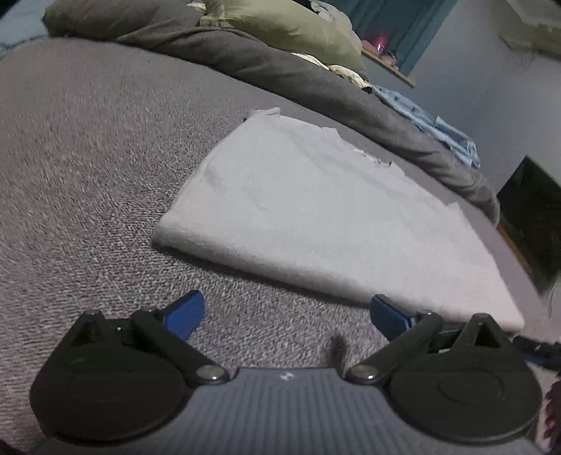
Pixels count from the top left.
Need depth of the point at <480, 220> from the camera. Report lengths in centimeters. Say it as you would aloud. seventy-four centimetres
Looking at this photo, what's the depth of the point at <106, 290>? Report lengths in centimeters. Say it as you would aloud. thirteen centimetres
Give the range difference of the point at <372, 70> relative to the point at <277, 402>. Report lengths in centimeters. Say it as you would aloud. one hundred ninety-eight centimetres
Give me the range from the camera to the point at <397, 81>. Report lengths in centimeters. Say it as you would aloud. two hundred six centimetres
